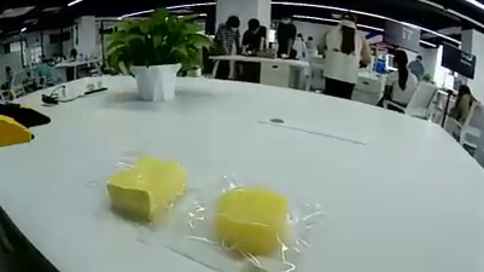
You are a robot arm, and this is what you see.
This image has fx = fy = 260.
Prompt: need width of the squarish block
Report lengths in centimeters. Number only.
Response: 9.6

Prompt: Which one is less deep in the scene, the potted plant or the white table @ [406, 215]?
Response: white table

